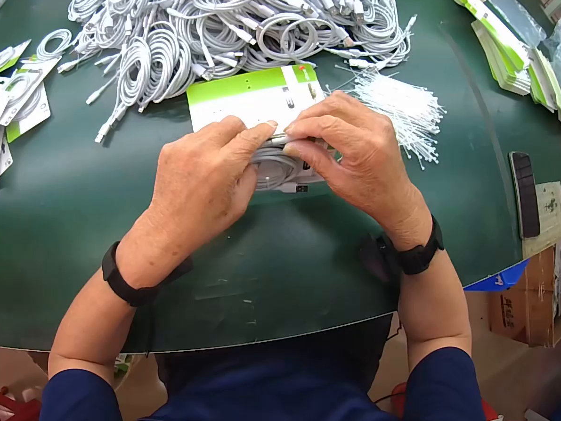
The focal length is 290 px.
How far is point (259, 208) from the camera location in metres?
0.40

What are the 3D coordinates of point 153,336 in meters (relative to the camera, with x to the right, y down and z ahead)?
(-0.167, 0.172, 0.342)

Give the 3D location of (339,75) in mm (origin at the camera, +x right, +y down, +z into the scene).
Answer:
(105, -220, 439)

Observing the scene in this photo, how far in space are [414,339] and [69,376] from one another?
1.413ft

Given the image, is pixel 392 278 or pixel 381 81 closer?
pixel 392 278

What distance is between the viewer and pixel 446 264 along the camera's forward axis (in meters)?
0.30

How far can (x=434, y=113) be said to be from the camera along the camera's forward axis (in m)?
0.41

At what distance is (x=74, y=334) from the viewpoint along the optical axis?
0.24 metres

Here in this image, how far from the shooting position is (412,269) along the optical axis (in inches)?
11.95

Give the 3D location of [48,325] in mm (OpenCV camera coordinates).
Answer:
(-358, 184, 325)

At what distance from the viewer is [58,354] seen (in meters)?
0.24

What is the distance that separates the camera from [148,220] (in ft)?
0.81

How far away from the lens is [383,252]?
12.29 inches

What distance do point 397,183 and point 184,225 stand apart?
0.19 meters

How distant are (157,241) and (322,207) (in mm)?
236

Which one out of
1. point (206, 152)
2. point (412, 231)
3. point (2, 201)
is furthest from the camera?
point (2, 201)

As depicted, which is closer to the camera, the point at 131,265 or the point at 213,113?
the point at 131,265

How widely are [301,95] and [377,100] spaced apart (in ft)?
0.41

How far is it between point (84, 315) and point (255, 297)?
0.701ft

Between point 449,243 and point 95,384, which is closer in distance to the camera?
point 95,384

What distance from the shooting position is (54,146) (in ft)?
1.19

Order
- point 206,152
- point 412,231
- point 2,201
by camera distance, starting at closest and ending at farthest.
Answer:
point 206,152 < point 412,231 < point 2,201

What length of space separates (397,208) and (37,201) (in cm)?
49.8
